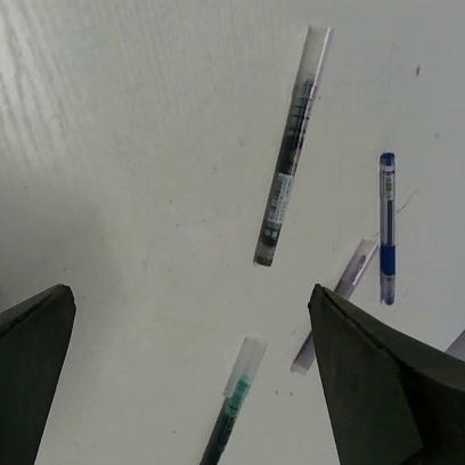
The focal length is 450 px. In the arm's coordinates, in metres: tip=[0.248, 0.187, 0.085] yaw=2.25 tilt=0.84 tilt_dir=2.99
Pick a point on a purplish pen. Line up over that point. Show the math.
Purplish pen: at (350, 279)
Where the gripper would land: (92, 238)
Error right in the picture ≈ 0.209 m
Error up in the picture ≈ -0.079 m
Picture right, in the arm's axes = (cos(yaw), sin(yaw)) = (cos(2.25), sin(2.25)) = (-0.628, 0.778)
Picture up, in the arm's axes = (-sin(yaw), cos(yaw)) = (-0.778, -0.628)
Move = error right * picture right + error up * picture up = 0.209 * (-0.628, 0.778) + (-0.079) * (-0.778, -0.628) = (-0.070, 0.212) m
Goal = tip + move = (0.248, 0.187) + (-0.070, 0.212) = (0.178, 0.399) m
Distance to move = sqrt((-0.070)^2 + 0.212^2) = 0.223 m
Lined up to begin with (within 0.02 m)? 0.223 >= 0.02, so no
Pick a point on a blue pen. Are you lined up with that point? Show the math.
Blue pen: at (388, 230)
Where the gripper would land: (92, 238)
Error right in the picture ≈ 0.255 m
Error up in the picture ≈ -0.048 m
Picture right, in the arm's axes = (cos(yaw), sin(yaw)) = (cos(2.25), sin(2.25)) = (-0.628, 0.778)
Picture up, in the arm's axes = (-sin(yaw), cos(yaw)) = (-0.778, -0.628)
Move = error right * picture right + error up * picture up = 0.255 * (-0.628, 0.778) + (-0.048) * (-0.778, -0.628) = (-0.123, 0.229) m
Goal = tip + move = (0.248, 0.187) + (-0.123, 0.229) = (0.125, 0.416) m
Distance to move = sqrt((-0.123)^2 + 0.229^2) = 0.260 m
Lined up (within 0.02 m)? 0.260 >= 0.02, so no
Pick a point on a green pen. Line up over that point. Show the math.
Green pen: at (227, 423)
Where the gripper would land: (92, 238)
Error right in the picture ≈ 0.085 m
Error up in the picture ≈ -0.154 m
Picture right, in the arm's axes = (cos(yaw), sin(yaw)) = (cos(2.25), sin(2.25)) = (-0.628, 0.778)
Picture up, in the arm's axes = (-sin(yaw), cos(yaw)) = (-0.778, -0.628)
Move = error right * picture right + error up * picture up = 0.085 * (-0.628, 0.778) + (-0.154) * (-0.778, -0.628) = (0.066, 0.163) m
Goal = tip + move = (0.248, 0.187) + (0.066, 0.163) = (0.314, 0.350) m
Distance to move = sqrt(0.066^2 + 0.163^2) = 0.176 m
Lined up to begin with (within 0.02 m)? 0.176 >= 0.02, so no
